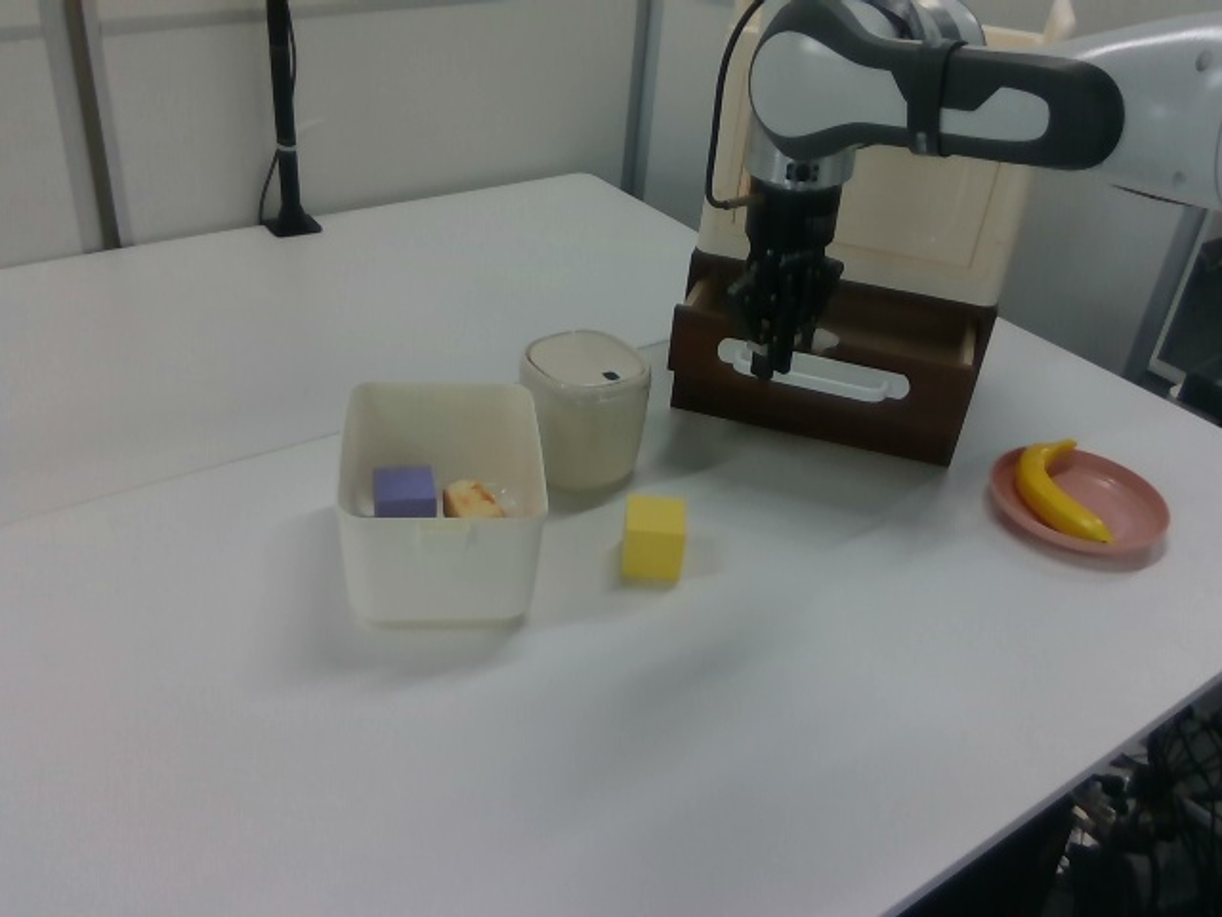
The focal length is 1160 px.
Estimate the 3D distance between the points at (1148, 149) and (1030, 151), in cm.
6.2
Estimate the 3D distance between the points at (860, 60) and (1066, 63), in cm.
12.7
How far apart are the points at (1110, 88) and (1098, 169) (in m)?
0.046
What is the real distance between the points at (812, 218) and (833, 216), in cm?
2.3
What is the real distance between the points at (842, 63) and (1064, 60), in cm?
13.6
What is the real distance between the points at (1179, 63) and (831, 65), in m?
0.200
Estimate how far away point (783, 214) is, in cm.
92.0
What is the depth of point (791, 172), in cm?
89.5
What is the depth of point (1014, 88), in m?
0.659
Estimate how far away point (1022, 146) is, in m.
0.669
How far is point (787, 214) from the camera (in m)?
0.919
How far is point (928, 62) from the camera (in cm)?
69.0
